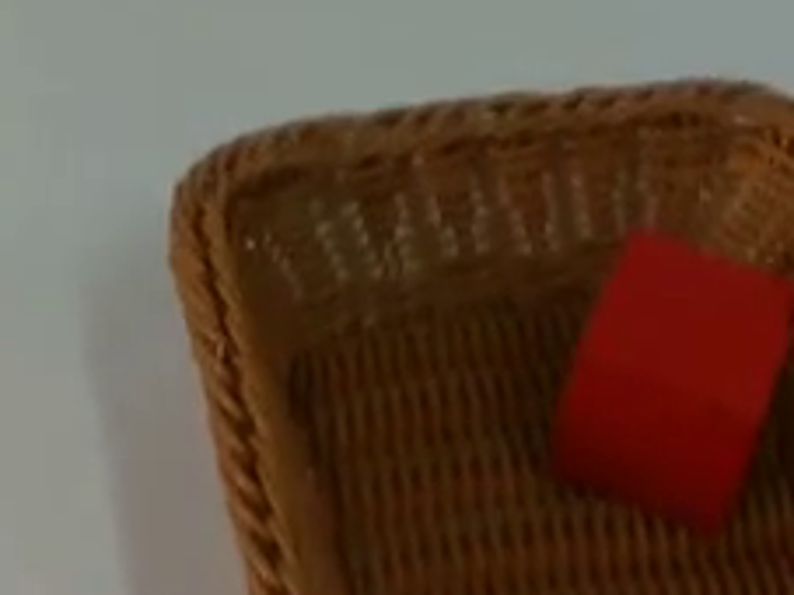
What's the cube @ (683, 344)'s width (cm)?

Just about 4.8 cm.

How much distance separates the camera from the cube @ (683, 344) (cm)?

Around 53.3 cm.

